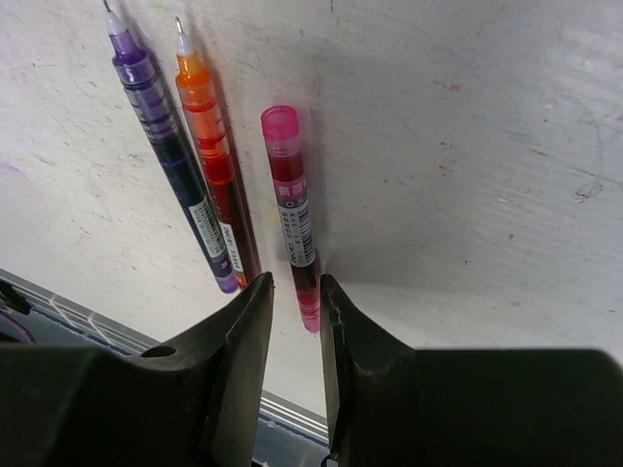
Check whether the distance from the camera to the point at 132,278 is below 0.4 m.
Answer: Yep
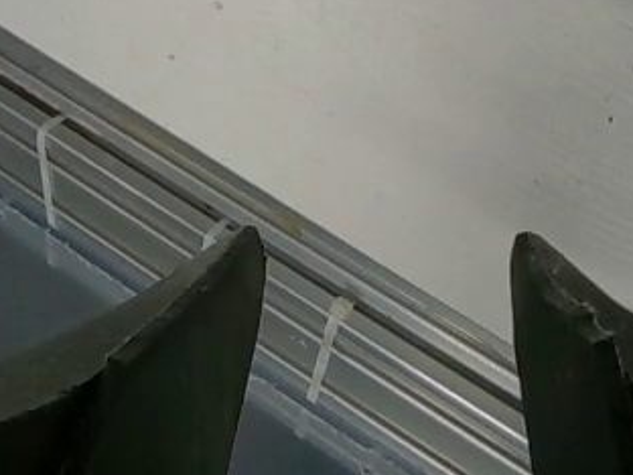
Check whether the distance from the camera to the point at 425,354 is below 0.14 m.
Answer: Nope
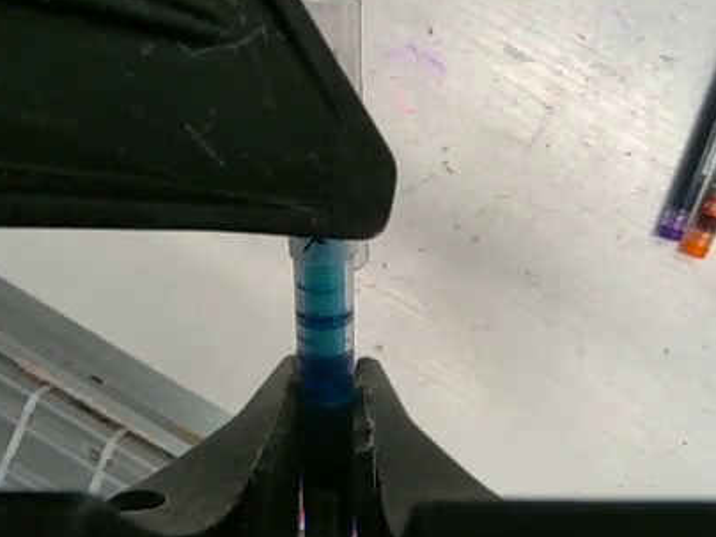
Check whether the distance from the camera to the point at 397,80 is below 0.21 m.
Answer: Nope
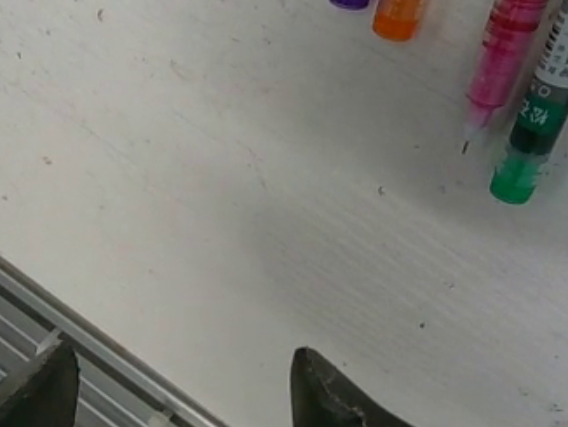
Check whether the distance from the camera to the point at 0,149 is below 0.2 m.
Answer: Nope
